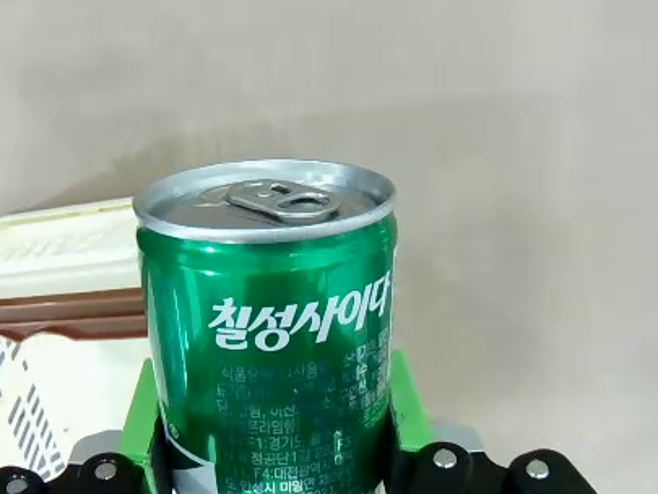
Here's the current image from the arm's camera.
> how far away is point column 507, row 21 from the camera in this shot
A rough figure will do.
34 centimeters
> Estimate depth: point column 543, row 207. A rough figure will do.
38 centimeters
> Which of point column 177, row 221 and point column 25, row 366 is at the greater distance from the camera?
Point column 25, row 366
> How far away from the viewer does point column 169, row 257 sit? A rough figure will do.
10 centimeters
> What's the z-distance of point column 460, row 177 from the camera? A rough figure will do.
38 centimeters
